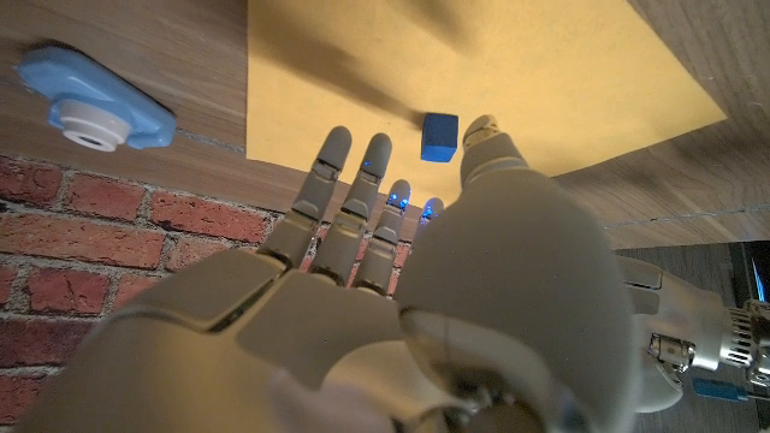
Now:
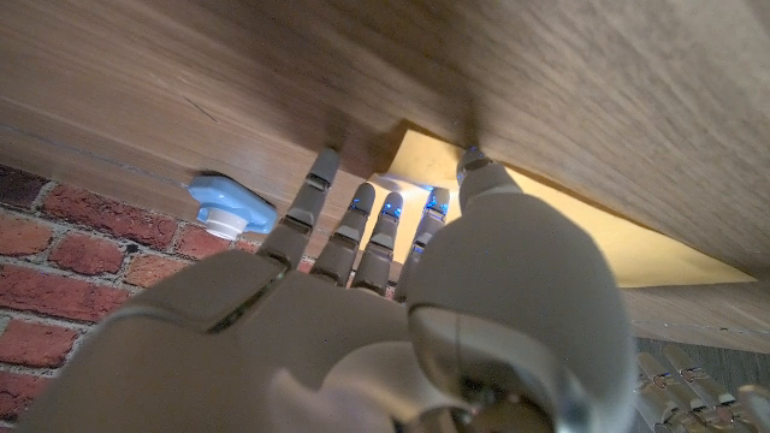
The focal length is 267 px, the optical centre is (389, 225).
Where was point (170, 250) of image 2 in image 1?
[57, 207]
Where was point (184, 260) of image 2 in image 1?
[81, 218]
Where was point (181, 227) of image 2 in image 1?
[68, 177]
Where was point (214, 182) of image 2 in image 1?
[56, 55]
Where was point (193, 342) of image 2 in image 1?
on the gripper
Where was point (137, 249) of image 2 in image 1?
[6, 208]
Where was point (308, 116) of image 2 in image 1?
out of view
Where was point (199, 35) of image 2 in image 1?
out of view
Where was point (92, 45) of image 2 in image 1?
out of view
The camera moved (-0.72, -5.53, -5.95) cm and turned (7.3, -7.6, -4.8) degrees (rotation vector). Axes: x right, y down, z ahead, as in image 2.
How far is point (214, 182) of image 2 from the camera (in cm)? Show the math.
Match in image 1: (56, 55)
Lens distortion: small, but non-square pixels can throw off triangulation
Depth ≈ 27.8 cm
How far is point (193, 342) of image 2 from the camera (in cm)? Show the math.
Match in image 1: it moves with the camera, so can't triangulate
Depth ≈ 5.2 cm
